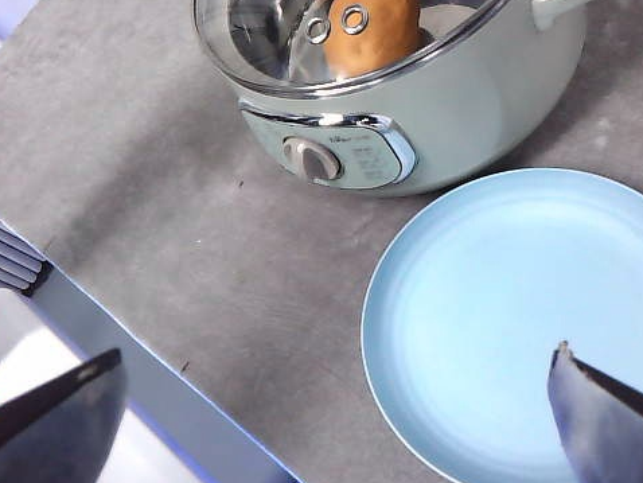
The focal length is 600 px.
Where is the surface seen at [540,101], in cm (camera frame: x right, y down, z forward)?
(13.8, -8.8, 38.1)

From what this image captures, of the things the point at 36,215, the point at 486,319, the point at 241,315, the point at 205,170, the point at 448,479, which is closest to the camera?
the point at 448,479

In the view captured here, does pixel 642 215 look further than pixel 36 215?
No

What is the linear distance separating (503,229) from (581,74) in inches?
5.25

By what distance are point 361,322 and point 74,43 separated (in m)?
0.537

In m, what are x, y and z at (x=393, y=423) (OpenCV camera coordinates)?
(0.043, 0.108, 0.359)

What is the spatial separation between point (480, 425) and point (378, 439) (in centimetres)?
6.5

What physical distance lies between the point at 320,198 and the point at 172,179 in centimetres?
15.7

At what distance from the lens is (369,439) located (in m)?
0.380

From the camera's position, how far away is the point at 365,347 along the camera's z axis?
0.383 metres

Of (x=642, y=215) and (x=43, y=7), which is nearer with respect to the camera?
(x=642, y=215)

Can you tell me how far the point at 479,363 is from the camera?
368 millimetres

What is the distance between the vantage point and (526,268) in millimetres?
382

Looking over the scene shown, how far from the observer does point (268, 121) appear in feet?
1.266

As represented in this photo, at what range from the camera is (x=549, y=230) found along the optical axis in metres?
0.386

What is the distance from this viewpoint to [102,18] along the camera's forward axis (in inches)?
28.46

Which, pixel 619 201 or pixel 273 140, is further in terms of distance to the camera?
pixel 273 140

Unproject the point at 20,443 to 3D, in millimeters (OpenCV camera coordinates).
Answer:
(-45, 30, 93)

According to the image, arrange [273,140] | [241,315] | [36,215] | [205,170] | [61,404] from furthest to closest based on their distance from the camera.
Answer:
[36,215] → [205,170] → [241,315] → [273,140] → [61,404]

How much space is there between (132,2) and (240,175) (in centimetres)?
32.2

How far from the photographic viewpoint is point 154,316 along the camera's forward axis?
49.7 cm

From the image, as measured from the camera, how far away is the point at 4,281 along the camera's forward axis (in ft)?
5.326

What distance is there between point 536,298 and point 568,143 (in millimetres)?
116
